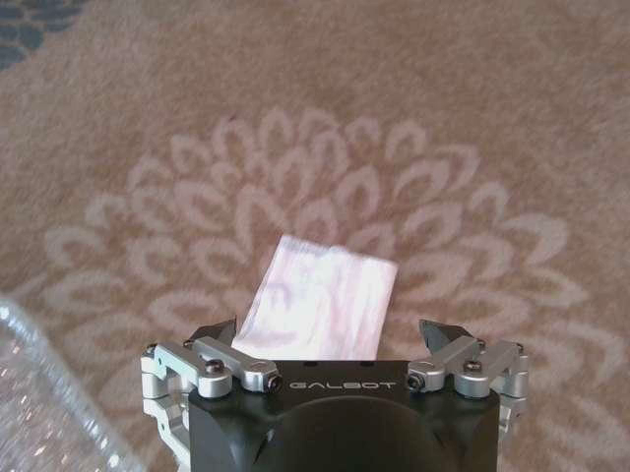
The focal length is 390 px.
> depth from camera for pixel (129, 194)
34.1 centimeters
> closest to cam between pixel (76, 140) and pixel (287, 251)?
Pixel (287, 251)
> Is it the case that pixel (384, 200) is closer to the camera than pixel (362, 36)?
Yes
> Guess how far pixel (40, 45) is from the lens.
44.3 centimeters
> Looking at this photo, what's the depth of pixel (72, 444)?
24.7 centimeters
